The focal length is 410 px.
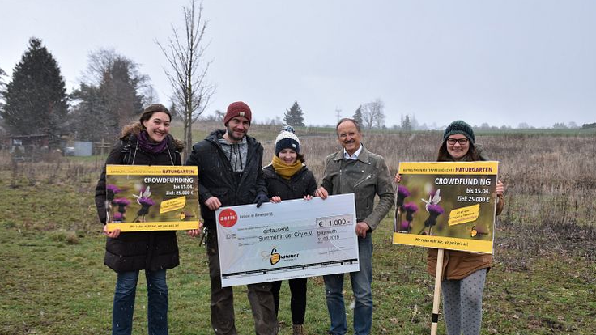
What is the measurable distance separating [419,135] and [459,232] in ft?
103

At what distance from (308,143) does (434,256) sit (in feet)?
84.2

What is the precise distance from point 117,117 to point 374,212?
44.7m

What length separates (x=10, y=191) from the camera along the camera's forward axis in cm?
1512

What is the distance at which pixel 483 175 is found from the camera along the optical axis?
143 inches

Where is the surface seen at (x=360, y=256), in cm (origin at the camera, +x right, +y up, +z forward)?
(66, -93, 430)

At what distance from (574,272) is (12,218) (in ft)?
44.6

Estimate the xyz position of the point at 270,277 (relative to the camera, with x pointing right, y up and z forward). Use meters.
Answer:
(-0.29, -1.14, 4.21)

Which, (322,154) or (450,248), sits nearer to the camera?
(450,248)

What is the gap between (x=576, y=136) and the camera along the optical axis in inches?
1137

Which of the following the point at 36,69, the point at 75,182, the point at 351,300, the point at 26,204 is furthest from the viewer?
the point at 36,69

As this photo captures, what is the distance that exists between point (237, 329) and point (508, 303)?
3948 mm

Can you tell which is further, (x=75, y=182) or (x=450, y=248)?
(x=75, y=182)

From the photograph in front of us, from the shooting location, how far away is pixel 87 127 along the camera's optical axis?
146 feet

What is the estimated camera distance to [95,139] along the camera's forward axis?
44260 mm

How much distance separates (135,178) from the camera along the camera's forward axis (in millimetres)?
3890

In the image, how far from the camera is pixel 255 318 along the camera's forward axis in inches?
164

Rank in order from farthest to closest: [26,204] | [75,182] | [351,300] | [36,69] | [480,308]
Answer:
[36,69], [75,182], [26,204], [351,300], [480,308]

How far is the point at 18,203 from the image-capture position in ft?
43.4

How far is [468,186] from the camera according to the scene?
370 cm

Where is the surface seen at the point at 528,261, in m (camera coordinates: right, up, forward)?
(4.59, -1.88, 8.13)

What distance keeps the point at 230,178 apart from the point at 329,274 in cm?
145

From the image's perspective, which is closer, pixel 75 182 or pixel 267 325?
pixel 267 325
